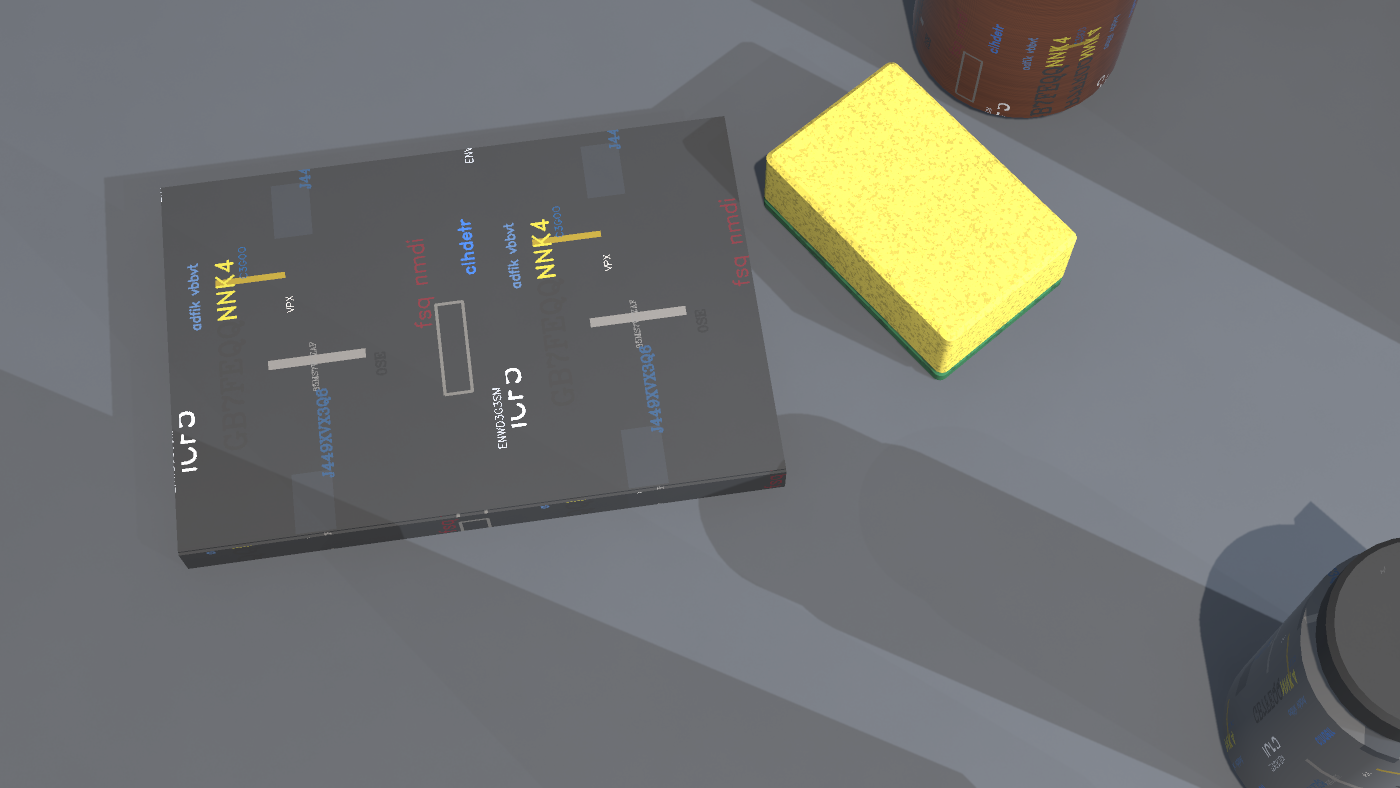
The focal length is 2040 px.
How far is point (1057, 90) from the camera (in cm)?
80.2
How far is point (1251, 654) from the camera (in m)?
0.736
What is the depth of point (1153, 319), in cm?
78.9
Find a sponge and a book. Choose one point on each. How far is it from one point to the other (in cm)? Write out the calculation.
Sponge: at (916, 219), depth ≈ 76.3 cm
Book: at (462, 342), depth ≈ 76.8 cm
Difference across the image ≈ 17.7 cm
Depth difference = 76.8 - 76.3 = 0.5 cm
Distance = sqrt(difference across the image^2 + depth difference^2) = sqrt(17.7^2 + 0.5^2) = 17.7 cm
